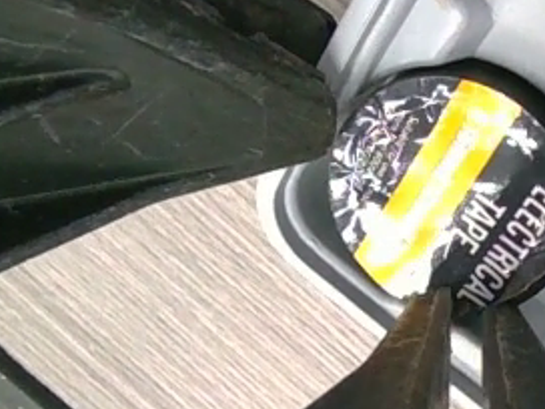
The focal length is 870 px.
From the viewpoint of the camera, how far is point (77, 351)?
10.33 inches

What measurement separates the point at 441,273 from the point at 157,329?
0.115 metres

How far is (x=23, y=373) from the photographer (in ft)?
0.937

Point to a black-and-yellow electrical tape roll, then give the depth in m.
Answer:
(457,185), 0.130 m

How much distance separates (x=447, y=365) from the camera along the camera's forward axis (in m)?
0.137

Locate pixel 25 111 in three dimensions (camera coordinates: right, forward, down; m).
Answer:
(-0.028, 0.112, -0.011)

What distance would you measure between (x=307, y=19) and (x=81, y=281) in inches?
5.20

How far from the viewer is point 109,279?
236 millimetres

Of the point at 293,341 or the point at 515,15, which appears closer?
the point at 515,15

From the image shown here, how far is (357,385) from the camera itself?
0.102 meters

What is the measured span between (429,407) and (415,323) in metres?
0.016

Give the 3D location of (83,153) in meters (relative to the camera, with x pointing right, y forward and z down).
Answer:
(-0.024, 0.123, -0.007)

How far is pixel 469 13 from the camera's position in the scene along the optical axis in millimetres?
124

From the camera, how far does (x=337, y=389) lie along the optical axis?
10.1 centimetres

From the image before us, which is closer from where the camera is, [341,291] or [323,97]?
[323,97]

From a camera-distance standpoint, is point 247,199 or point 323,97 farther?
point 247,199

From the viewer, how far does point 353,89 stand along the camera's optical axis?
13.6 centimetres
